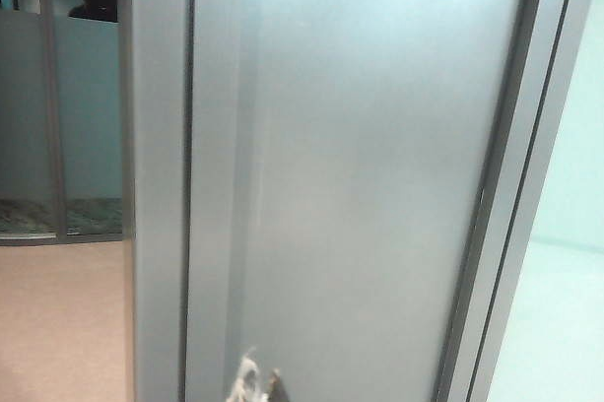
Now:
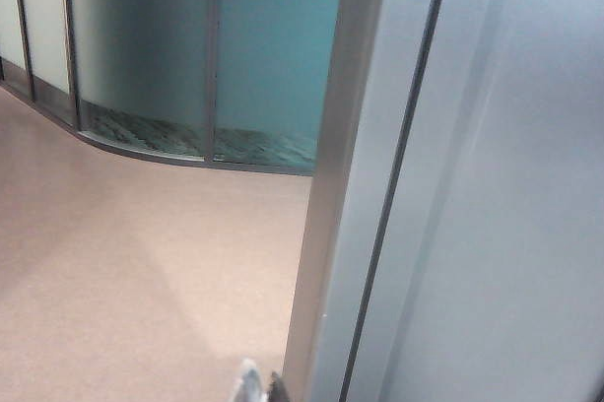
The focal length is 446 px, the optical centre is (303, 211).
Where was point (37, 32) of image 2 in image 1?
out of view
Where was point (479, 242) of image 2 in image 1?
[285, 305]
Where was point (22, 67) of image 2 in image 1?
out of view
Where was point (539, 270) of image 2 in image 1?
[345, 318]
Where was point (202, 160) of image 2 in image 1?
[53, 236]
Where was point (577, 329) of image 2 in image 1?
[393, 363]
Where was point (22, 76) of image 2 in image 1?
out of view
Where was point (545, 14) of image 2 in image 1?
[294, 106]
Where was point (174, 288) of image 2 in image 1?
[28, 389]
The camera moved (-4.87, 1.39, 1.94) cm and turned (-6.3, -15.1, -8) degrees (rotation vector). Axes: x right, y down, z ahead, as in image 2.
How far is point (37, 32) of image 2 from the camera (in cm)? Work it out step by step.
In image 1: out of view, so can't triangulate
Estimated depth ≈ 267.8 cm
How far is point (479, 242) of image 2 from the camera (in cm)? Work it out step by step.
In image 1: (285, 305)
Lens distortion: small
With the camera's turn undone = (285, 305) rotated by (6.3, 15.1, 8) degrees = (394, 261)
Parallax in x = 394 - 479 = -85 px
Pixels from centre = 394 - 303 = 91 px
Depth = (focal length * move right - pixels from centre * move ahead) / parallax = (446 * (-4.87) - 91 * 1.94) / (-85) = (-2172.02 - 176.54) / (-85) = -2348.56 / (-85) = 27.6 cm
